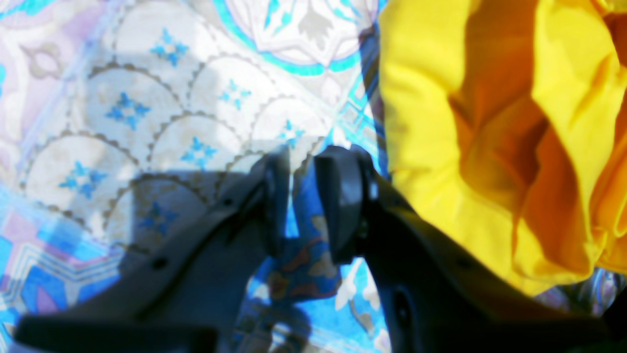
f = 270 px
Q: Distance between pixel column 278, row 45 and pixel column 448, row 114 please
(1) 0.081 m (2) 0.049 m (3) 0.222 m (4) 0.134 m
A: 1
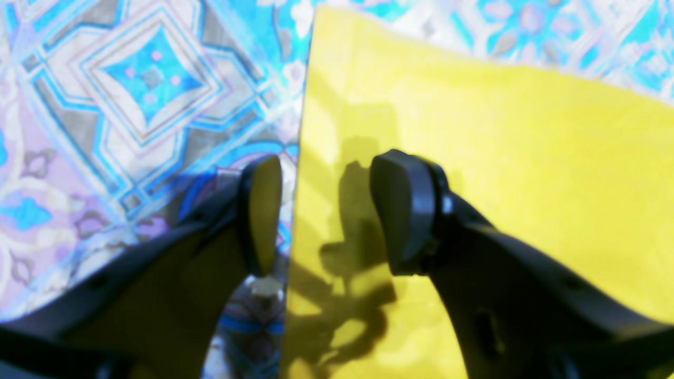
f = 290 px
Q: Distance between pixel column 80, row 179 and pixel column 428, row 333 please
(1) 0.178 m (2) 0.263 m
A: 1
